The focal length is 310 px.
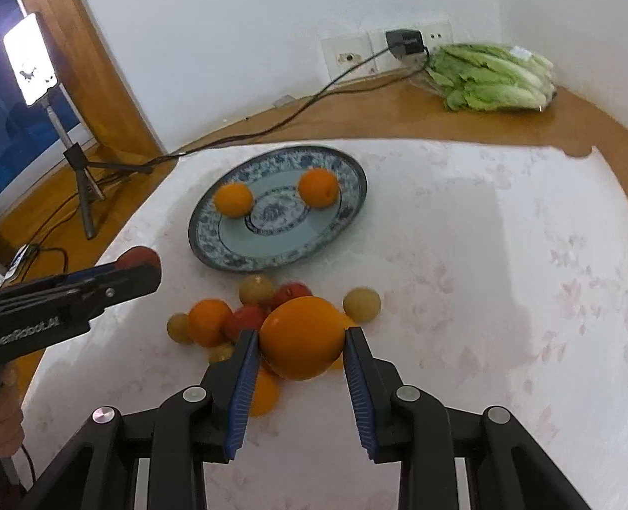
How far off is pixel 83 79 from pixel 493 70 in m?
0.632

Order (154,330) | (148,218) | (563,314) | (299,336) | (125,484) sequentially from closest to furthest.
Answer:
(125,484) < (299,336) < (563,314) < (154,330) < (148,218)

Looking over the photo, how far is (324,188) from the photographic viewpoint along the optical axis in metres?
0.258

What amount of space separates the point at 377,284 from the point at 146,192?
1.281 ft

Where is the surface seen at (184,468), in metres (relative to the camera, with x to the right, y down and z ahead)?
(-0.026, 0.044, 0.048)

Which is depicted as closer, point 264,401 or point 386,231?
point 264,401

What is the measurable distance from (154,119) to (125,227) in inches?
8.79

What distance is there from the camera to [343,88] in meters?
0.487

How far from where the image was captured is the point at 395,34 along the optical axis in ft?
1.338

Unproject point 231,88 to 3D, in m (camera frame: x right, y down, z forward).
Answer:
(-0.140, -0.287, 0.462)

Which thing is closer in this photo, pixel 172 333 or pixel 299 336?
pixel 299 336

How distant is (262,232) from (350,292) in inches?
4.45

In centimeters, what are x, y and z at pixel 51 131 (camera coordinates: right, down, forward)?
(-57.4, -27.7, 45.3)

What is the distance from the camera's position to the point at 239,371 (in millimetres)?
86

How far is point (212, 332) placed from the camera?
197mm

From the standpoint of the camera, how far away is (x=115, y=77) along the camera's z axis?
0.366m

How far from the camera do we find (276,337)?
0.109 m

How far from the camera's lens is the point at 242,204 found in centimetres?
28.5

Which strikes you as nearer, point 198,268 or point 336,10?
point 198,268

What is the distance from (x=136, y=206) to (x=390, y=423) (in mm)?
460

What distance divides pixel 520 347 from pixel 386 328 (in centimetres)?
9.2

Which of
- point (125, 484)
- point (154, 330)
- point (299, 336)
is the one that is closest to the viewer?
point (125, 484)

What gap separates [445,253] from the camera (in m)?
0.220
